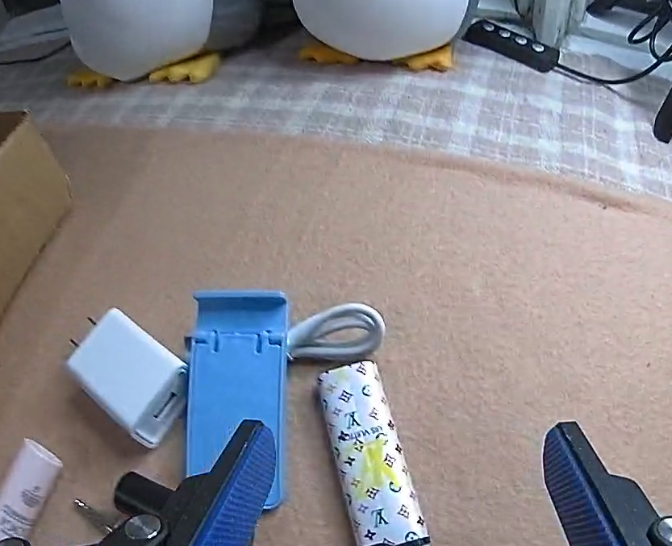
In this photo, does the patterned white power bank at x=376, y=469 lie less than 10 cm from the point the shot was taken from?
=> No.
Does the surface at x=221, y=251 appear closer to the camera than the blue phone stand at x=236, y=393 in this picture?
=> No.
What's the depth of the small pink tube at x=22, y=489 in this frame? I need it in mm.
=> Looks like 156 mm.
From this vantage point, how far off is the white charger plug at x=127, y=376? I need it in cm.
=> The depth is 17.3 cm.
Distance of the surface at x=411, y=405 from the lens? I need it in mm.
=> About 175 mm from the camera.
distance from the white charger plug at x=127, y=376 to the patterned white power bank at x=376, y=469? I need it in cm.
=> I'd say 9.7 cm.
